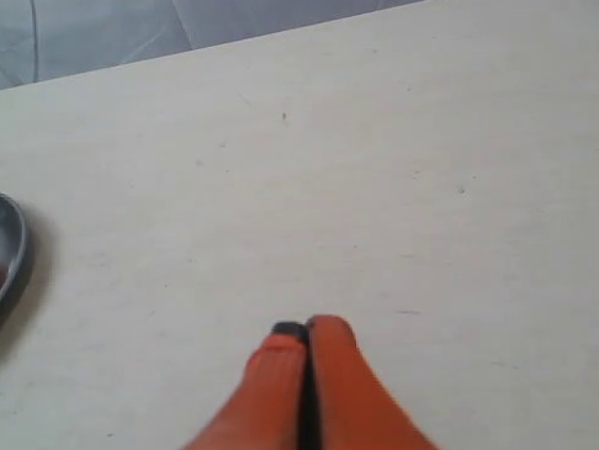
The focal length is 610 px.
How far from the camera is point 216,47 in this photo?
647mm

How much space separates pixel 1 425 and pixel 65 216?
0.580 feet

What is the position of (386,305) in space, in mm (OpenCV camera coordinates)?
(47, 43, 330)

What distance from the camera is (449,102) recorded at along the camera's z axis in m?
0.459

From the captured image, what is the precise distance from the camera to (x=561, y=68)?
0.460 m

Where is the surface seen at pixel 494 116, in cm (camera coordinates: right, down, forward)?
(14.1, -7.8, 43.4)

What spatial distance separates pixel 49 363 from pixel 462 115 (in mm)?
320

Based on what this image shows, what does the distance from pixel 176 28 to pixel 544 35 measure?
0.458 meters

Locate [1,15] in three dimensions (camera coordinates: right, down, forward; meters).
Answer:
(-0.377, -0.266, 0.777)

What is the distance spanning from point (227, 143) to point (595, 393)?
0.323m

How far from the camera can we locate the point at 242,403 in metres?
0.086

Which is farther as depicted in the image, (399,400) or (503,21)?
(503,21)

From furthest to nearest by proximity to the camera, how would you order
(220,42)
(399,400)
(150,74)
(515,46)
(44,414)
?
(220,42)
(150,74)
(515,46)
(44,414)
(399,400)

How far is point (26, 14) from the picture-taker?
772mm

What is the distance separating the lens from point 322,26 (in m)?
0.626

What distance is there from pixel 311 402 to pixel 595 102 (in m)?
0.395

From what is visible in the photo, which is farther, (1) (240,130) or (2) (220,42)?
(2) (220,42)

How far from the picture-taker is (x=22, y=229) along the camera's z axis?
436mm

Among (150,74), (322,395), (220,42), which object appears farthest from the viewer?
(220,42)

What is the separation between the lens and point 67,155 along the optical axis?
0.536 m

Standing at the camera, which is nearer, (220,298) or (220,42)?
(220,298)

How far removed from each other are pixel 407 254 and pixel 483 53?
23.8 cm

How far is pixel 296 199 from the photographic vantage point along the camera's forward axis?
0.415 m
